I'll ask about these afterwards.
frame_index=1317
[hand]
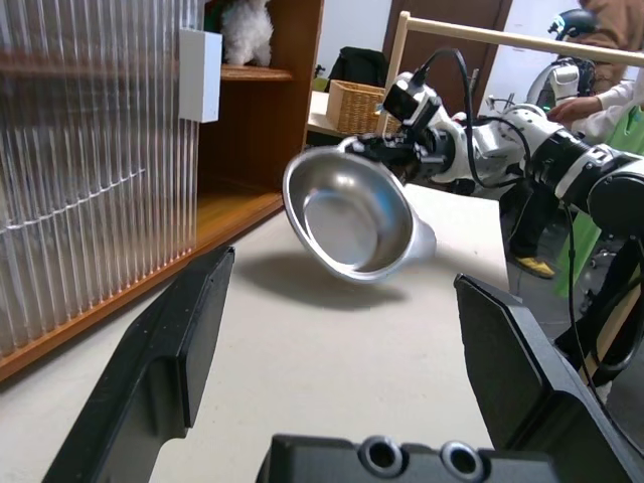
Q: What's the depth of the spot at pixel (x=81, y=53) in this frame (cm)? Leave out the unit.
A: 19.0
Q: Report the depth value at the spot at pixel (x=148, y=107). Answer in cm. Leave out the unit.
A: 23.9
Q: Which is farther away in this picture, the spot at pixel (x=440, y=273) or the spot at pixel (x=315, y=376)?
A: spot at pixel (x=440, y=273)
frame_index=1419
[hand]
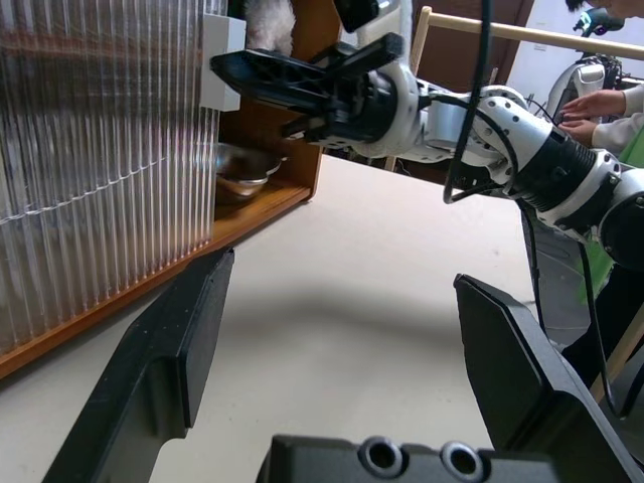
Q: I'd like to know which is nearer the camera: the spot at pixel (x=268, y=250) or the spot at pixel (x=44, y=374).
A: spot at pixel (x=44, y=374)
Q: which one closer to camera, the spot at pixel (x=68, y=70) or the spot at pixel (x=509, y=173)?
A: spot at pixel (x=68, y=70)
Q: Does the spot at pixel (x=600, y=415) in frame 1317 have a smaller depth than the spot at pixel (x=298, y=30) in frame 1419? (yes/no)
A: Yes
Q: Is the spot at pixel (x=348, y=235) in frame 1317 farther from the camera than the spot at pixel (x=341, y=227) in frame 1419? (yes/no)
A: No
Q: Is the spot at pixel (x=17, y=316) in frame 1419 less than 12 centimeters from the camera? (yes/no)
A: No
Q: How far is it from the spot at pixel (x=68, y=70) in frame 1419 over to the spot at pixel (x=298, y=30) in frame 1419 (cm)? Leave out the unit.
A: 28.5
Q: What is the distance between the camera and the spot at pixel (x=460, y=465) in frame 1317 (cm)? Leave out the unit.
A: 6.1
